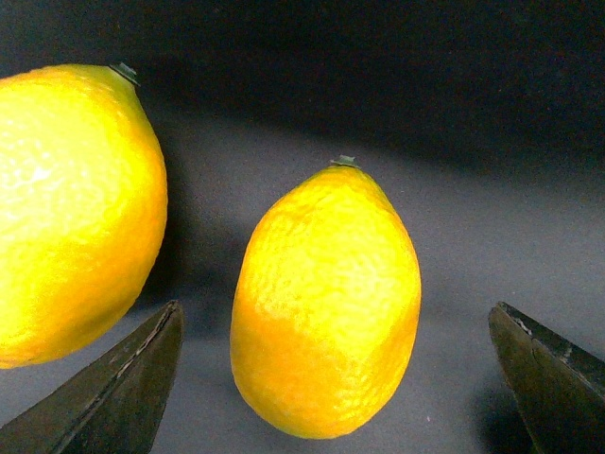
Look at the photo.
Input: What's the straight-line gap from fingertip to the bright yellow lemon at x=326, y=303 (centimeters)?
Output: The distance separating the bright yellow lemon at x=326, y=303 from the fingertips is 1.0 cm.
